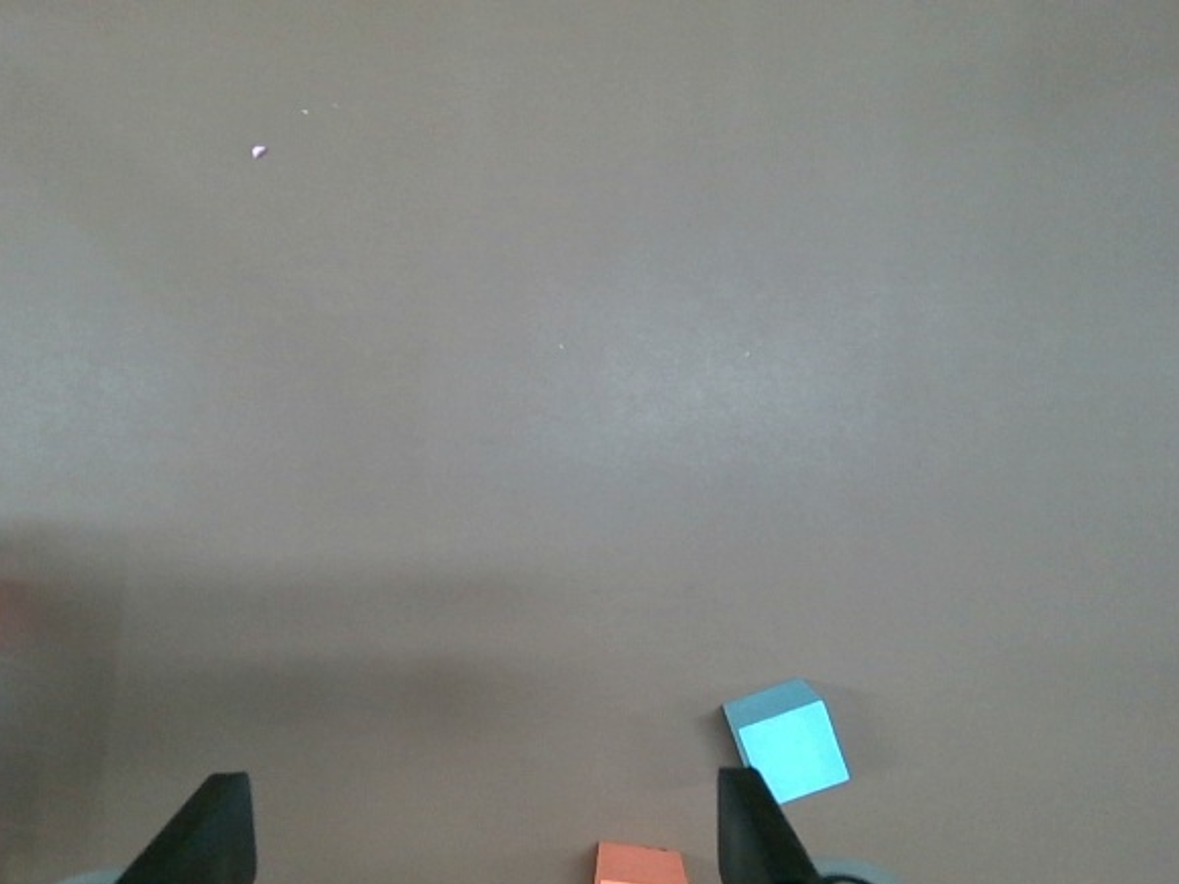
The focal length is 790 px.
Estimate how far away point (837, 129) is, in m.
0.571
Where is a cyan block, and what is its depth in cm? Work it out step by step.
Location: (782, 728)
Edges: (768, 688), (804, 794)
Apparent size = √((804 - 768)² + (794 - 688)²) = 112 px
Physical size ≈ 7.6 cm
Depth = focal length · physical size / apparent size = 790 · 7.6 / 112 = 53.6 cm
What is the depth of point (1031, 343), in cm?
57.2
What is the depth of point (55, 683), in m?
0.611
